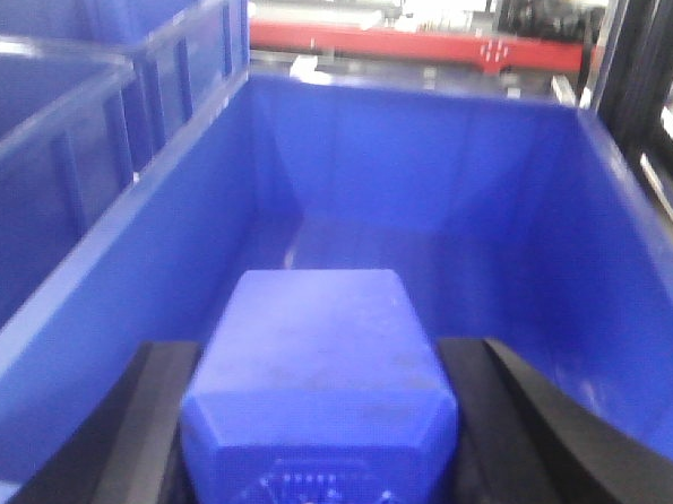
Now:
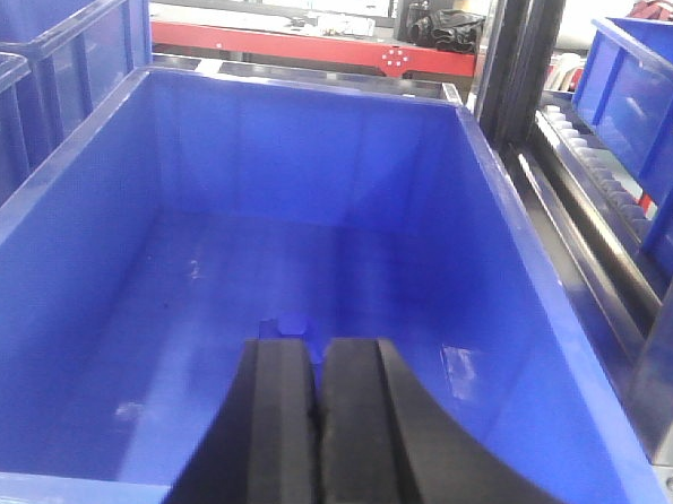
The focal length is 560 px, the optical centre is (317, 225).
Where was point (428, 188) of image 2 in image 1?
[539, 195]
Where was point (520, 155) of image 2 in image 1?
[643, 156]
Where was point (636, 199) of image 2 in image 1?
out of view
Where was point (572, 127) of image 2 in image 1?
out of view
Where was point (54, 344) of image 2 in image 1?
hidden
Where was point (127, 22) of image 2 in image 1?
[226, 25]
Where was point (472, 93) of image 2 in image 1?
[587, 89]
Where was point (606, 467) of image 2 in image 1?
out of view
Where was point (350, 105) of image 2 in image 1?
[455, 105]
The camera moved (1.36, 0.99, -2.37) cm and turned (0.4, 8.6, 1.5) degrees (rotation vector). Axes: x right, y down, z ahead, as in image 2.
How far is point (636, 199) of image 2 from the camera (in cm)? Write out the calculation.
Same point in image 1: out of view, so can't triangulate
Estimated depth ≈ 79.1 cm
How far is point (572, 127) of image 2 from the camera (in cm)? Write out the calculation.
Same point in image 1: out of view, so can't triangulate
Estimated depth ≈ 97.4 cm
